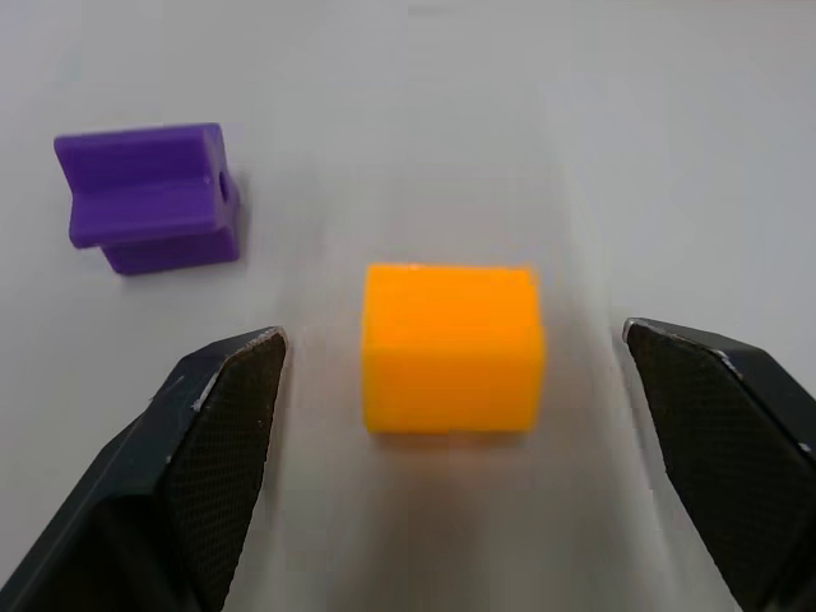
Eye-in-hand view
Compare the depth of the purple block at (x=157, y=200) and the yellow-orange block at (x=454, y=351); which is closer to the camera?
yellow-orange block
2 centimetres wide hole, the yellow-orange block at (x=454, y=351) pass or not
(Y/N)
N.
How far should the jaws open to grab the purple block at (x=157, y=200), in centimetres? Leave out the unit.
3.4
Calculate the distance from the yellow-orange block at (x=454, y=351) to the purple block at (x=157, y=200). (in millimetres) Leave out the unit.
70
